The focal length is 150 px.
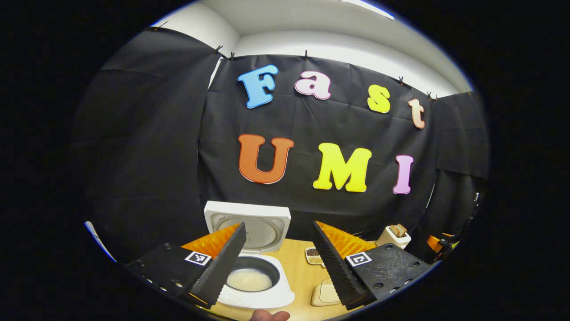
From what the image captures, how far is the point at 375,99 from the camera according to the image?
68.3cm

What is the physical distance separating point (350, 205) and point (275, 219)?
0.59 m

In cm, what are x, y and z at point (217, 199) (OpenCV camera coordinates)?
(-41.0, 26.8, 78.2)

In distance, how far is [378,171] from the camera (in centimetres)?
70.7

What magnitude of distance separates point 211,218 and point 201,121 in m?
0.70

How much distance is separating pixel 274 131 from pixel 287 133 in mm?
77

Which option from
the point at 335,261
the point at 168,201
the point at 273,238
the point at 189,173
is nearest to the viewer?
the point at 335,261

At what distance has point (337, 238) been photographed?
0.335 ft

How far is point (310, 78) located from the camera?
0.72 metres

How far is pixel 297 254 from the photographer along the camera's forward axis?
0.55 meters

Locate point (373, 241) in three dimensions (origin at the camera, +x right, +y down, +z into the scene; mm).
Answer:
(572, 584, 639)

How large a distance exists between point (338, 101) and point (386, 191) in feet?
2.20

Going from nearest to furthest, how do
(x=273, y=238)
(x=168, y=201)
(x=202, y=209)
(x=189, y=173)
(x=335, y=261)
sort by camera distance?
(x=335, y=261)
(x=273, y=238)
(x=168, y=201)
(x=189, y=173)
(x=202, y=209)

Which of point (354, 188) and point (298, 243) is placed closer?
point (298, 243)

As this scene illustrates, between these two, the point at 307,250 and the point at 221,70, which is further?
the point at 221,70

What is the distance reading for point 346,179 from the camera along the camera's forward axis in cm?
74.0

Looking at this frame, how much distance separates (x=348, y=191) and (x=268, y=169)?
47.4 cm

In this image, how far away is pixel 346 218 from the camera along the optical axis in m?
0.73

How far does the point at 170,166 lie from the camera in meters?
0.57

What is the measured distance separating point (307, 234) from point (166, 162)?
92.0cm

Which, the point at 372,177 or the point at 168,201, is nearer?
the point at 168,201

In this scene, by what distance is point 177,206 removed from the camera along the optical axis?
0.60 metres

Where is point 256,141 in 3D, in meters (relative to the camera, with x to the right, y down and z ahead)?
(-0.152, -0.126, 0.765)
